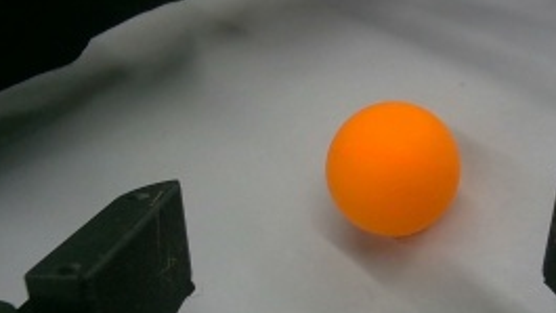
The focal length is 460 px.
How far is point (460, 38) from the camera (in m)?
0.183
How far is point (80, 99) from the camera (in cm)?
24.1
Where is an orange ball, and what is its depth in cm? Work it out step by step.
Position in the image: (393, 158)
Opposite edges: (346, 121), (439, 215)
Apparent size = sqrt((439 - 346)^2 + (215 - 121)^2) = 132 px
Real size ≈ 3.8 cm
Depth = focal length * real size / apparent size = 460 * 3.8 / 132 = 13.2 cm
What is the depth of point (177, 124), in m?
0.206
